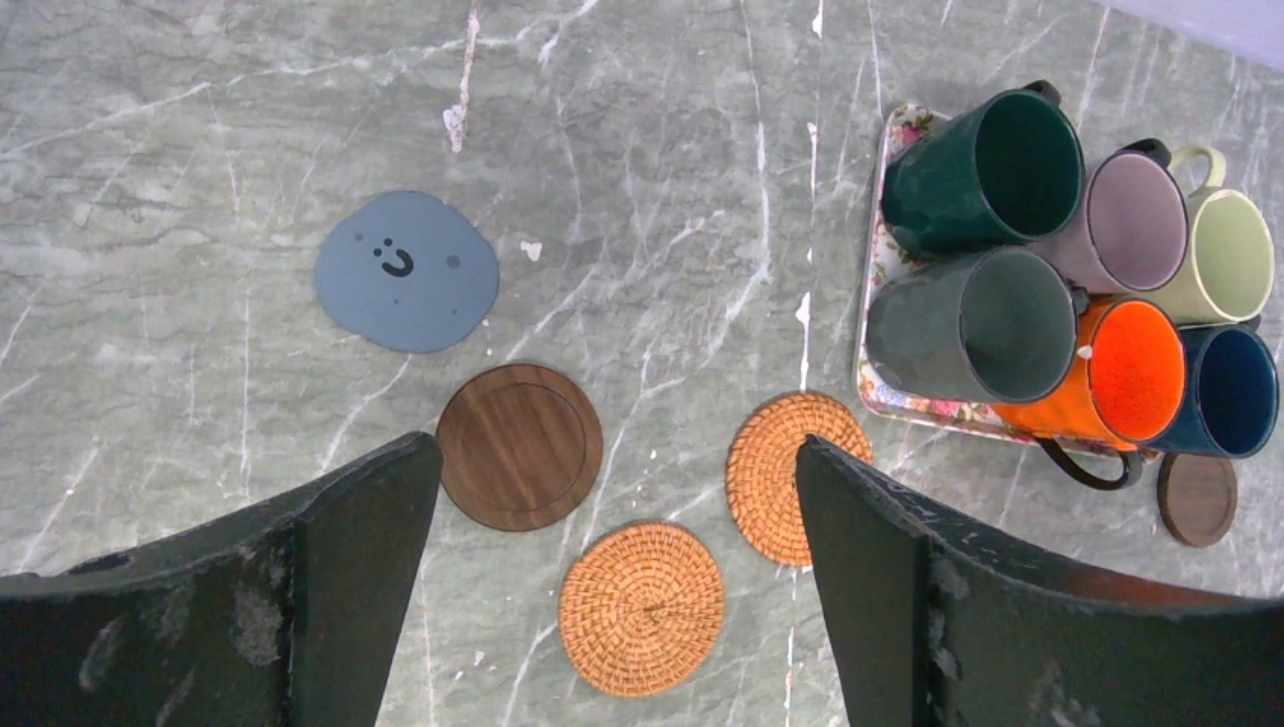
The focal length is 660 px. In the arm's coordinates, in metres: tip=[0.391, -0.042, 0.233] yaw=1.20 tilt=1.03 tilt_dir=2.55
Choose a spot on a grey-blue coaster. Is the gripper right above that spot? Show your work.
Grey-blue coaster: at (408, 264)
Going straight down, the gripper lands at: (490, 437)
Error right in the image ~ -0.046 m
Error up in the image ~ 0.090 m
Image right, in the arm's axes = (cos(yaw), sin(yaw)) = (cos(1.20), sin(1.20)) = (0.362, 0.932)
Image up, in the arm's axes = (-sin(yaw), cos(yaw)) = (-0.932, 0.362)
Move = error right * image right + error up * image up = -0.046 * (0.362, 0.932) + 0.090 * (-0.932, 0.362) = (-0.101, -0.010) m
Target = tip + move = (0.391, -0.042) + (-0.101, -0.010) = (0.290, -0.052) m
Length of the move = sqrt((-0.101)**2 + (-0.010)**2) = 0.101 m
Lined up (within 0.02 m)? 0.101 >= 0.02, so no
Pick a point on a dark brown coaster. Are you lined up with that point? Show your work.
Dark brown coaster: at (520, 430)
Going straight down, the gripper lands at: (490, 437)
Error right in the image ~ 0.016 m
Error up in the image ~ 0.004 m
Image right, in the arm's axes = (cos(yaw), sin(yaw)) = (cos(1.20), sin(1.20)) = (0.362, 0.932)
Image up, in the arm's axes = (-sin(yaw), cos(yaw)) = (-0.932, 0.362)
Move = error right * image right + error up * image up = 0.016 * (0.362, 0.932) + 0.004 * (-0.932, 0.362) = (0.002, 0.016) m
Target = tip + move = (0.391, -0.042) + (0.002, 0.016) = (0.393, -0.026) m
Length of the move = sqrt(0.002**2 + 0.016**2) = 0.016 m
Lined up (within 0.02 m)? 0.016 < 0.02, so yes
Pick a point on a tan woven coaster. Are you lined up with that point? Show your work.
Tan woven coaster: at (639, 609)
Going straight down, the gripper lands at: (490, 437)
Error right in the image ~ 0.088 m
Error up in the image ~ -0.097 m
Image right, in the arm's axes = (cos(yaw), sin(yaw)) = (cos(1.20), sin(1.20)) = (0.362, 0.932)
Image up, in the arm's axes = (-sin(yaw), cos(yaw)) = (-0.932, 0.362)
Move = error right * image right + error up * image up = 0.088 * (0.362, 0.932) + (-0.097) * (-0.932, 0.362) = (0.122, 0.047) m
Target = tip + move = (0.391, -0.042) + (0.122, 0.047) = (0.513, 0.005) m
Length of the move = sqrt(0.122**2 + 0.047**2) = 0.131 m
Lined up (within 0.02 m)? 0.131 >= 0.02, so no
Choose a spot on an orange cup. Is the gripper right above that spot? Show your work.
Orange cup: at (1112, 405)
Going straight down, the gripper lands at: (490, 437)
Error right in the image ~ 0.387 m
Error up in the image ~ 0.025 m
Image right, in the arm's axes = (cos(yaw), sin(yaw)) = (cos(1.20), sin(1.20)) = (0.362, 0.932)
Image up, in the arm's axes = (-sin(yaw), cos(yaw)) = (-0.932, 0.362)
Move = error right * image right + error up * image up = 0.387 * (0.362, 0.932) + 0.025 * (-0.932, 0.362) = (0.117, 0.370) m
Target = tip + move = (0.391, -0.042) + (0.117, 0.370) = (0.508, 0.328) m
Length of the move = sqrt(0.117**2 + 0.370**2) = 0.388 m
Lined up (within 0.02 m)? 0.388 >= 0.02, so no
